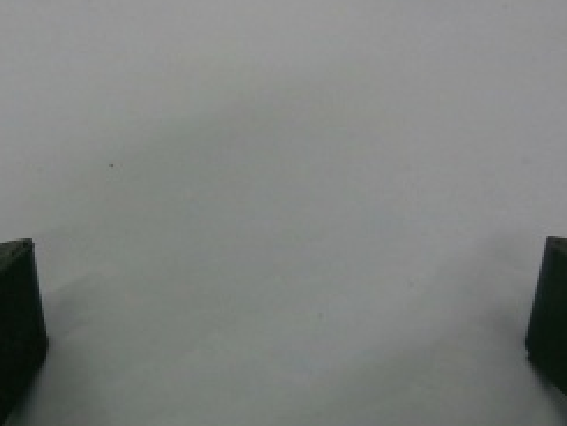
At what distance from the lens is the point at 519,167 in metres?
0.14

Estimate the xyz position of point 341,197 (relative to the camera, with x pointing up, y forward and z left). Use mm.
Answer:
(4, 130, -14)

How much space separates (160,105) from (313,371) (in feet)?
0.26

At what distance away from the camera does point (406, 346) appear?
0.12 meters

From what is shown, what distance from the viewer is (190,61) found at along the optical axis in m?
0.14

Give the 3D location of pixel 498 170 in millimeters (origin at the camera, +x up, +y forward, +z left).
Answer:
(11, 138, -57)

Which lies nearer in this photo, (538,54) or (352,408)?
(352,408)

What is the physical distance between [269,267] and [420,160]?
50 mm

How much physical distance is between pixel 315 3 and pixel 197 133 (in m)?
0.06

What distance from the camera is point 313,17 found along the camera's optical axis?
0.508 ft

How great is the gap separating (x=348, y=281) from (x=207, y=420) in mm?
45

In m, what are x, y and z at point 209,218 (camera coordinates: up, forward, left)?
(-0.001, 0.124, 0.019)

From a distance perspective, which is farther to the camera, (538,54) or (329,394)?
(538,54)

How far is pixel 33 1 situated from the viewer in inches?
5.83

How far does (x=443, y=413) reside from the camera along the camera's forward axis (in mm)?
110

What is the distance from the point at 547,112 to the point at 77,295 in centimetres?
13.5

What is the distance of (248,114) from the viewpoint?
138 mm

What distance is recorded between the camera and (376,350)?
0.377ft

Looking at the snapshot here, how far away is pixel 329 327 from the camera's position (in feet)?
0.38
